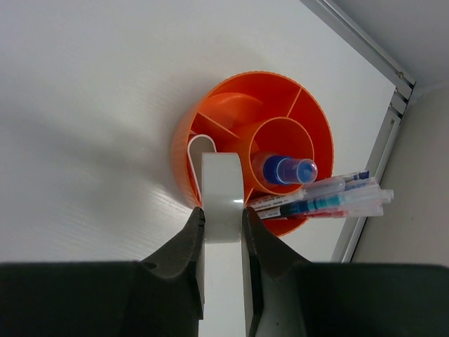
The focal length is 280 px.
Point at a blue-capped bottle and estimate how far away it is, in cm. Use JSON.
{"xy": [273, 168], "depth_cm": 20.8}
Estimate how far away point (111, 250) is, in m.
0.283
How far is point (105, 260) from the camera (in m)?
0.281
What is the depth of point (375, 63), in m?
0.434
